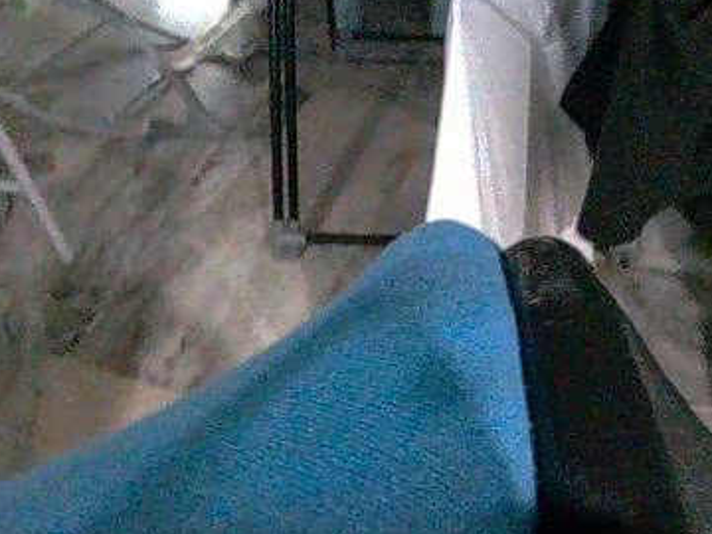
Operator: What's the as-the-crow-flies distance from the surface at (558, 226) to the surface at (651, 153)? Tell me briefly.
Robot: Somewhere around 21.4 cm.
Operator: depth check: the surface at (62, 358) vs the surface at (651, 153), which is farther
Tell me briefly.
Robot: The surface at (62, 358) is deeper.
Operator: Pick the farther one: the surface at (62, 416) or the surface at (250, 258). Tell me briefly.
Robot: I think the surface at (250, 258).
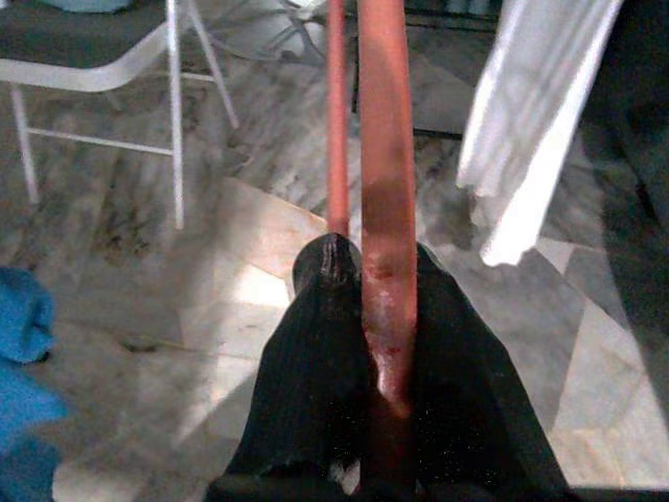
Operator: What's the as-the-crow-flies distance from the surface at (98, 201) to the surface at (664, 140)? Tell me briefly.
Robot: Somewhere around 134.5 cm.
Operator: depth check: the surface at (79, 392) vs the surface at (98, 201), which is farther
Tell me briefly.
Robot: The surface at (98, 201) is deeper.
Operator: Pick the farther one: the surface at (562, 122) or the surface at (664, 140). Tell me briefly.
Robot: I think the surface at (664, 140).
